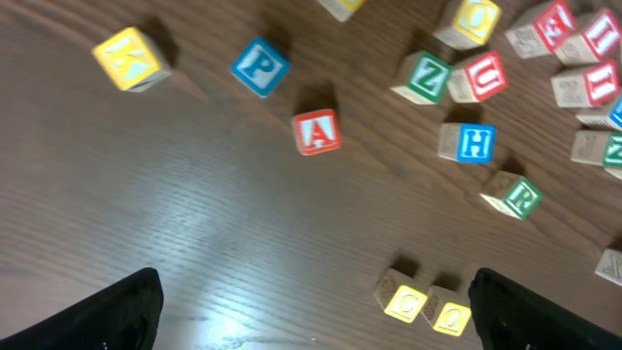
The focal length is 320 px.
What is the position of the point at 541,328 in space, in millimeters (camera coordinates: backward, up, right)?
(-67, -33, 49)

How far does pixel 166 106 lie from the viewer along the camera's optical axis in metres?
0.24

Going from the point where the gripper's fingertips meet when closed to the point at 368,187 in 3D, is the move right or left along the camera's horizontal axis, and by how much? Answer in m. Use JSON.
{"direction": "right", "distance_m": 0.050}

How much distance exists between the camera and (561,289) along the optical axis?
1.109 ft

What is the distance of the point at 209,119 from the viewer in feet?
0.81

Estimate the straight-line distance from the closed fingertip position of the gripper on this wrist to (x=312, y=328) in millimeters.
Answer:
234

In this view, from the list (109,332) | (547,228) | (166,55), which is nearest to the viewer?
(109,332)

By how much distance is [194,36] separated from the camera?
234 mm

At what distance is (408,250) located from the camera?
0.30 meters

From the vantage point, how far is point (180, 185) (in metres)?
0.26

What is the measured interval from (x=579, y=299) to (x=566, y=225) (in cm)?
9.6

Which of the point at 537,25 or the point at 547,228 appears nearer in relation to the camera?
the point at 537,25

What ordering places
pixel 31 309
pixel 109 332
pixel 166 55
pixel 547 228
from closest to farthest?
pixel 109 332 < pixel 166 55 < pixel 31 309 < pixel 547 228

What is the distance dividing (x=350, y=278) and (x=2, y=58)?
1.042 feet

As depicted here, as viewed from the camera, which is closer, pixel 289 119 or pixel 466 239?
pixel 289 119

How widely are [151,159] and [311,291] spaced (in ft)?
0.59

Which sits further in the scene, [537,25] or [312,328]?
[312,328]

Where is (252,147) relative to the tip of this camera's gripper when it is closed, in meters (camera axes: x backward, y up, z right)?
(-0.162, 0.057, -0.049)

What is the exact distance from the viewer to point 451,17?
0.24 m

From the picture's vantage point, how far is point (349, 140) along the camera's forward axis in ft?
0.88

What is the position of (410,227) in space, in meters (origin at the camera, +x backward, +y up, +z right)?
(-0.295, -0.049, 0.091)

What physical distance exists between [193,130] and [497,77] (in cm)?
24.1

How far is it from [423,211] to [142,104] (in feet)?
0.83

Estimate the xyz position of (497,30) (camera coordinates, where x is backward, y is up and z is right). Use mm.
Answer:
(-268, 125, 157)

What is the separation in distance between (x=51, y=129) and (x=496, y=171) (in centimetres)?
37.4

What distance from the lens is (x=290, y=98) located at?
254 mm

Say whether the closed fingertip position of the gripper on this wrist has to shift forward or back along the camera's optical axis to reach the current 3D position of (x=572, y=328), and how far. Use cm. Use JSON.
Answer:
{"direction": "back", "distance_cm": 3.4}
